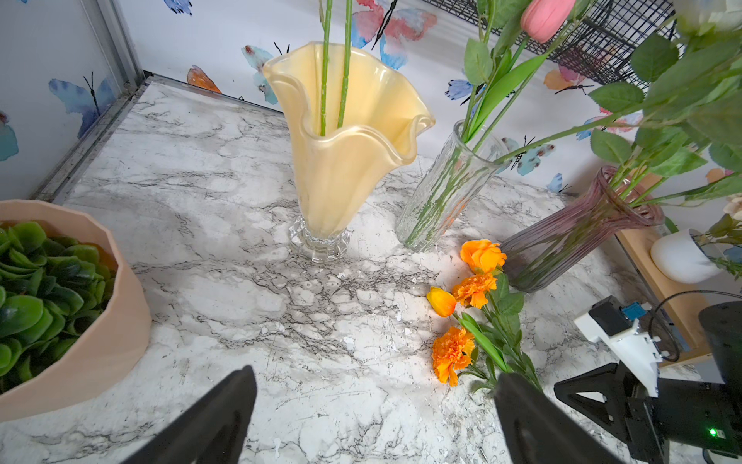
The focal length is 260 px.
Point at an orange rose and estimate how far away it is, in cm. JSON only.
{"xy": [483, 255], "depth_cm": 41.7}
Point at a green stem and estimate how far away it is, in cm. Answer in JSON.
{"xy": [346, 70], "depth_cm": 24.7}
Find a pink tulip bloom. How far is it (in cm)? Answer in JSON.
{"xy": [545, 18], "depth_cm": 24.3}
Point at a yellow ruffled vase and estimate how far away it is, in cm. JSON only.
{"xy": [344, 161], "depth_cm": 21.2}
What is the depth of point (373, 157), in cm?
21.1
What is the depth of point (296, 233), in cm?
37.4
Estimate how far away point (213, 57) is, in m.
0.45
